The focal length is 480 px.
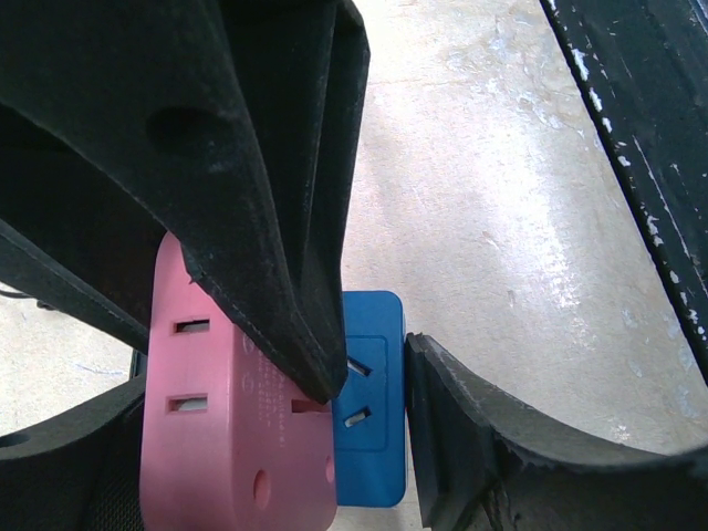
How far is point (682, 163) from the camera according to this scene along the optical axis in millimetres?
220

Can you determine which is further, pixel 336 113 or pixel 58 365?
pixel 58 365

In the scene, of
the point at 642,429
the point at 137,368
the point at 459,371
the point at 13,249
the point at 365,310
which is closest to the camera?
the point at 13,249

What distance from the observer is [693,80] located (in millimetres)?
230

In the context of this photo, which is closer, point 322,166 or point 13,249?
point 13,249

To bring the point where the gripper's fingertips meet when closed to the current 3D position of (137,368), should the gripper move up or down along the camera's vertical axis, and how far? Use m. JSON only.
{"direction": "down", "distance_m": 0.027}

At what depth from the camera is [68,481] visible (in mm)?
63

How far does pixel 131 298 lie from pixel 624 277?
0.208 metres

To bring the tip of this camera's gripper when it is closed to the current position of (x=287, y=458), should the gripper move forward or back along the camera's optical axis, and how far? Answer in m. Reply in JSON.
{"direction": "back", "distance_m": 0.060}

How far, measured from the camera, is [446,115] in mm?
249

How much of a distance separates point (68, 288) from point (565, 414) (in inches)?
7.72

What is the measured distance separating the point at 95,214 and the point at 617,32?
0.269 metres

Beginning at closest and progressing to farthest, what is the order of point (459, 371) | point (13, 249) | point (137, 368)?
point (13, 249)
point (459, 371)
point (137, 368)

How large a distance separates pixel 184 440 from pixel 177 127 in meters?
0.049

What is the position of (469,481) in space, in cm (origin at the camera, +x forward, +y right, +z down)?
(8.3, 2.0, 3.8)

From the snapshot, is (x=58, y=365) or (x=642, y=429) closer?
(x=642, y=429)

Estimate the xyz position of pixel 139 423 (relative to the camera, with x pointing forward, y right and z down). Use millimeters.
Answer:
(85, -39, 29)

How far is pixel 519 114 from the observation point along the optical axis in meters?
0.242

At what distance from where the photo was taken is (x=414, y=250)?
23.1 centimetres

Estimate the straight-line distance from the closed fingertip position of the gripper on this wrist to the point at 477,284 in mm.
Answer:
103

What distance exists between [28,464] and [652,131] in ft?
0.863

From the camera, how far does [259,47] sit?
0.067m

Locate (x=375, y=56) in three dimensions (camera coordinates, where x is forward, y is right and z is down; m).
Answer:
(0.266, 0.012, -0.116)

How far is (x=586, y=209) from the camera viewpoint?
8.82 inches

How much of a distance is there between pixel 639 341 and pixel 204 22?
0.726 feet

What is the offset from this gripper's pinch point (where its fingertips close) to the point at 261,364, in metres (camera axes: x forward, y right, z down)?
(-0.066, -0.003, -0.008)

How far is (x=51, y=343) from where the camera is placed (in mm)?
247
